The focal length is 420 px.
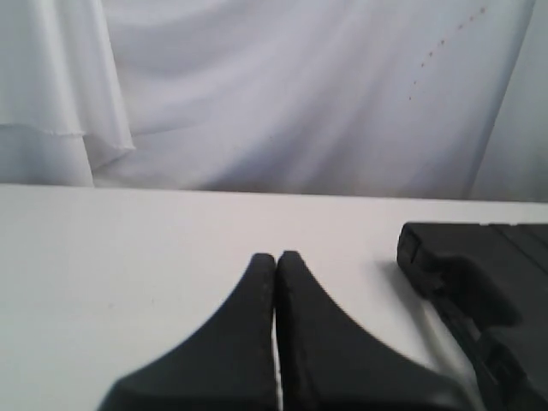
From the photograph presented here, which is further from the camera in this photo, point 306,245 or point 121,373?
point 306,245

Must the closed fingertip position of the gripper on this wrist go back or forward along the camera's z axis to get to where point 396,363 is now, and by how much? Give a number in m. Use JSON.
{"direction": "back", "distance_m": 0.056}

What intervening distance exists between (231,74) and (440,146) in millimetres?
464

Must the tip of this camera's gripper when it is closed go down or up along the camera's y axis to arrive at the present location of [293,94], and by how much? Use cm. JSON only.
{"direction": "up", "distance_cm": 21.6}

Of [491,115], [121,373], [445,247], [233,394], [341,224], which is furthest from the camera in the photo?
[491,115]

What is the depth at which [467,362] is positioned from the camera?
0.395 metres

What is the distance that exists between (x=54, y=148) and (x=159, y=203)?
27.6cm

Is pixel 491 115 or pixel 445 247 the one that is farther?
pixel 491 115

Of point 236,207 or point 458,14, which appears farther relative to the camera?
point 458,14

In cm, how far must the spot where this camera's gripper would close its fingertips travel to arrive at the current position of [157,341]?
32.8

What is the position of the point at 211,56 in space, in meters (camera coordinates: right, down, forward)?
(-0.120, -0.255, 0.834)

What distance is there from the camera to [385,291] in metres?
0.489

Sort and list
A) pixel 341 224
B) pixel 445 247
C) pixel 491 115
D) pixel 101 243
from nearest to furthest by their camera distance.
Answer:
pixel 445 247, pixel 101 243, pixel 341 224, pixel 491 115

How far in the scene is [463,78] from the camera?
848 mm

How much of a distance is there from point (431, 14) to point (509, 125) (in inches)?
10.66

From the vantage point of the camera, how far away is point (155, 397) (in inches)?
2.00

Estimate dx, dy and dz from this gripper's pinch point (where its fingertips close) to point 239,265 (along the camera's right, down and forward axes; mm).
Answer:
(-43, 67, 406)

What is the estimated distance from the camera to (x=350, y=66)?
0.834m

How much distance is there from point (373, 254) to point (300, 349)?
512 millimetres

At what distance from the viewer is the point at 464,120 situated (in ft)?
2.878

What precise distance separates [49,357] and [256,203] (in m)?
0.376

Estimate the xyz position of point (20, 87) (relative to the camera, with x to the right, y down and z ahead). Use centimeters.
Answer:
(-45.1, -17.6, 76.0)

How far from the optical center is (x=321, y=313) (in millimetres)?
82

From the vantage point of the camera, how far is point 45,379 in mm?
362

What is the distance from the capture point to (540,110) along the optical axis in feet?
2.686

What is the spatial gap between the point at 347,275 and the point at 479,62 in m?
0.568

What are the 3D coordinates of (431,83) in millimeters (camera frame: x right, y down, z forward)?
(322, -208, 857)
